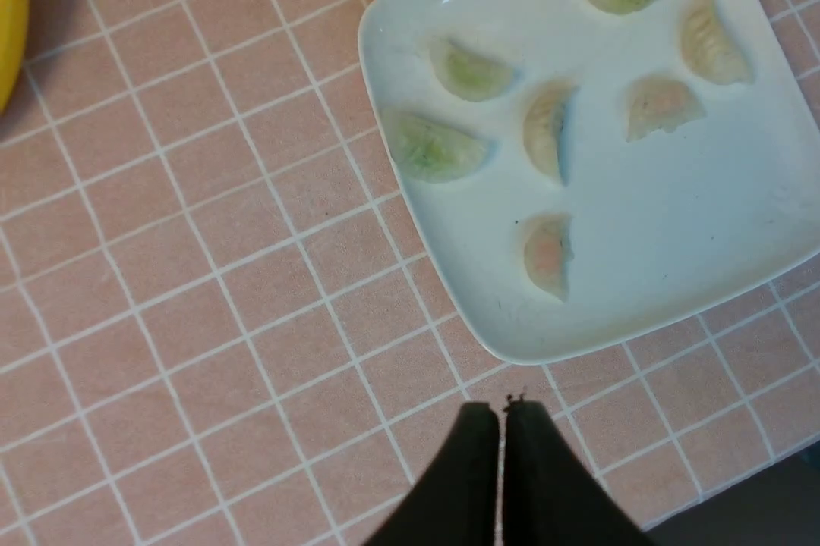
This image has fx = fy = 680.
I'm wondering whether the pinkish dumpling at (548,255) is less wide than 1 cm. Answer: nope
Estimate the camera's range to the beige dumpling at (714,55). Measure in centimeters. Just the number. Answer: 40.0
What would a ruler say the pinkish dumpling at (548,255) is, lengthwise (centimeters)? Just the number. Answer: 4.5
